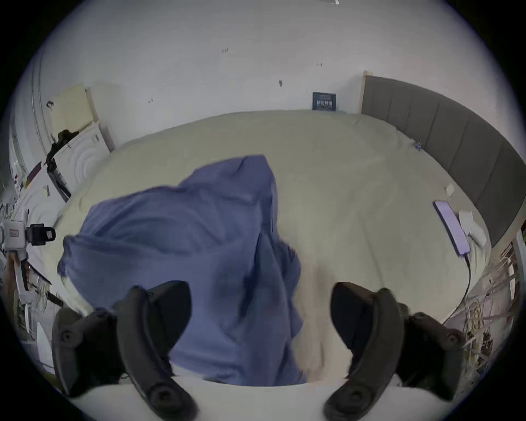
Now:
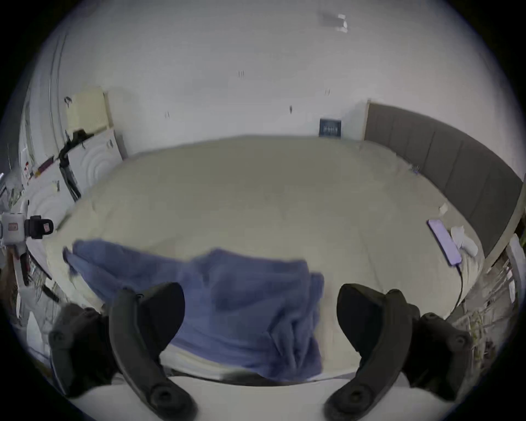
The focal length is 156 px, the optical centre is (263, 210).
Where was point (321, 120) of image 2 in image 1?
[314, 94]
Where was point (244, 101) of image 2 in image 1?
[230, 78]
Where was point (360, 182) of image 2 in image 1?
[358, 155]
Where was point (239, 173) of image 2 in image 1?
[222, 151]
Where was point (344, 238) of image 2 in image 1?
[339, 219]
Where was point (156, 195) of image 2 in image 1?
[137, 183]
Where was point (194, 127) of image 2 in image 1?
[180, 110]
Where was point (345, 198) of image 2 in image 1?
[341, 173]
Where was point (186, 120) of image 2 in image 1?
[171, 103]
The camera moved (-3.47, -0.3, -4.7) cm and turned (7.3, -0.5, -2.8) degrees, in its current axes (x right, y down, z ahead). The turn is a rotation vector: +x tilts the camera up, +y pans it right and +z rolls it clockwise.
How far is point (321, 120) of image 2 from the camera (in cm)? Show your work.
Match in image 1: (314, 94)
Lens distortion: too large to triangulate
Depth: about 99.8 cm
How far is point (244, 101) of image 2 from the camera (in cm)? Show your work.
Match in image 1: (230, 78)
Lens distortion: too large to triangulate
Depth: about 93.7 cm
